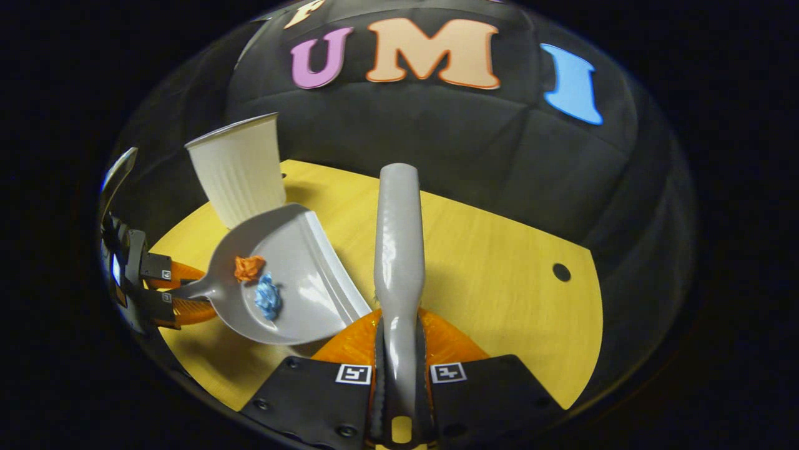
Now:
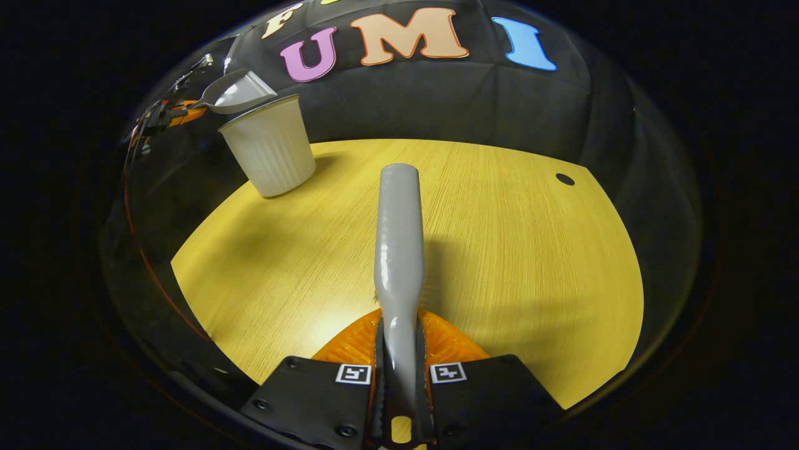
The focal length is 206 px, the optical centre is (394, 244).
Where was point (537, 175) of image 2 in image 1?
[529, 264]
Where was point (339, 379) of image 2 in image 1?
on the gripper
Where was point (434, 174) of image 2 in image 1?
hidden
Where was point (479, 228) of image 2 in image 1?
hidden
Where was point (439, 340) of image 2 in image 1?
on the gripper
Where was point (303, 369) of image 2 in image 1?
on the gripper
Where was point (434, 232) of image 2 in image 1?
hidden
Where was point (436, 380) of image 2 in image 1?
on the gripper
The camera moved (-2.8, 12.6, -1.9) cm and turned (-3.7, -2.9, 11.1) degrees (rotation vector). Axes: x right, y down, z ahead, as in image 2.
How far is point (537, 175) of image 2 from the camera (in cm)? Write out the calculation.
Same point in image 1: (529, 264)
Lens distortion: too large to triangulate
Depth by eye ≈ 31.4 cm
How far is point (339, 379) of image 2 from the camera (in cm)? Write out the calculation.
Same point in image 1: it moves with the camera, so can't triangulate
Depth by eye ≈ 6.2 cm
